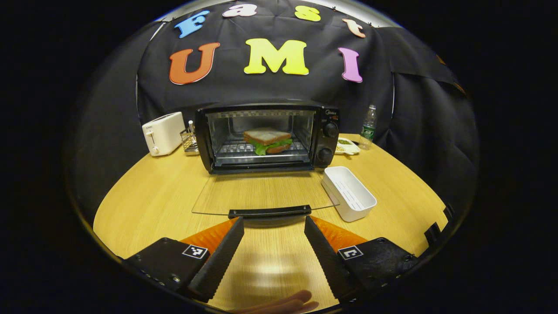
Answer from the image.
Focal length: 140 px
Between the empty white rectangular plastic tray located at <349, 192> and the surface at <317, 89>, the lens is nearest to the empty white rectangular plastic tray located at <349, 192>.
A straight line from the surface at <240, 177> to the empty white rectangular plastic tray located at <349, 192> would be 26.6 cm long.
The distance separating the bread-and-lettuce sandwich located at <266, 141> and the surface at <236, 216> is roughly 21.4 cm.
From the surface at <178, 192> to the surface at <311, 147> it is 35.7 cm.
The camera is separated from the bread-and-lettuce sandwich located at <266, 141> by 33.8 cm.
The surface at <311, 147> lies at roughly 33.6 cm from the camera.
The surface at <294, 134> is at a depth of 47.5 cm.
